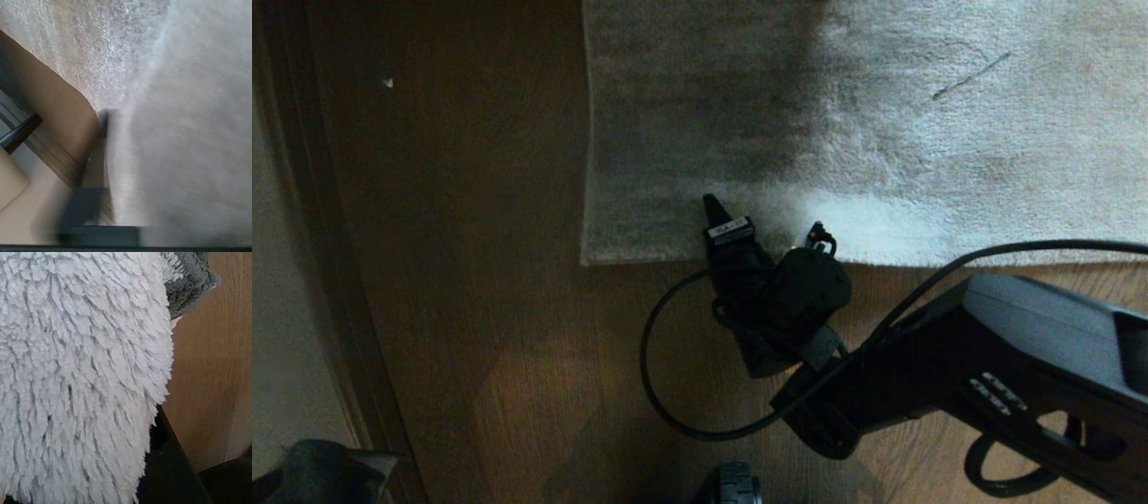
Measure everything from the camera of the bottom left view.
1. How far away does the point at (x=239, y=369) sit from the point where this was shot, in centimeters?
51 centimeters
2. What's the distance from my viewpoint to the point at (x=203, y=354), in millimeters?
500 millimeters
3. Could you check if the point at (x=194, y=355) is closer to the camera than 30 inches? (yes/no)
Yes
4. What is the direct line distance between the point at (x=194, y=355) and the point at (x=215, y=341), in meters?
0.03 meters
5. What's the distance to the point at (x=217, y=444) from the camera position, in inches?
22 inches
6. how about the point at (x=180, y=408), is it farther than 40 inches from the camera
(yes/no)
No
